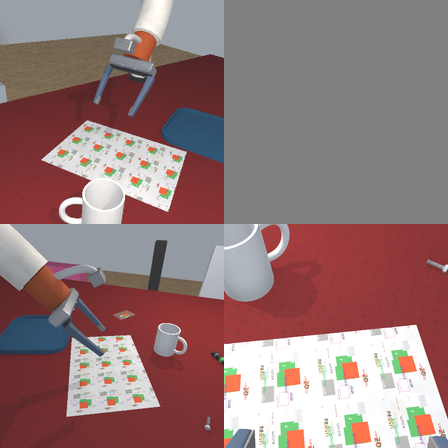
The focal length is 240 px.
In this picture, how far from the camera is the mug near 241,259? Around 235 millimetres.
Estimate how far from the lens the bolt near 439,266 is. 323 millimetres or so.
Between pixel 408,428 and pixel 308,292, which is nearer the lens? The closer one is pixel 408,428.
